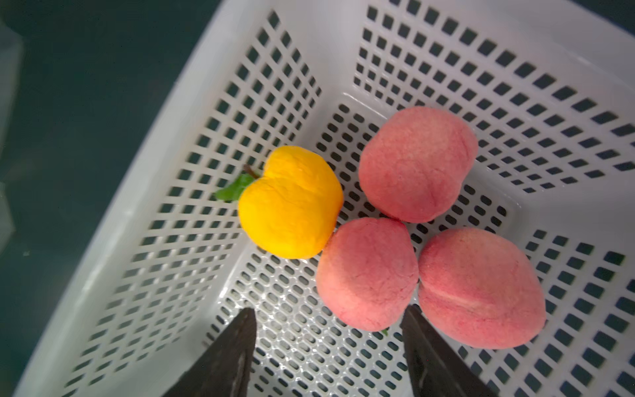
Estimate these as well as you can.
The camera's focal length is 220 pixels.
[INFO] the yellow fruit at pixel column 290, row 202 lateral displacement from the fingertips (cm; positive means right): -2
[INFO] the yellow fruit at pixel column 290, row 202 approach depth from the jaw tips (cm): 6
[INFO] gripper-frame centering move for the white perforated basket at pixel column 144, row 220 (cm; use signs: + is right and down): -10, -2
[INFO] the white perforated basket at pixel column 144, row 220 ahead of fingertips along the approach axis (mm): 38
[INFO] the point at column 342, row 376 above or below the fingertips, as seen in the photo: below
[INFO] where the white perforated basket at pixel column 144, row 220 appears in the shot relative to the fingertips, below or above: above
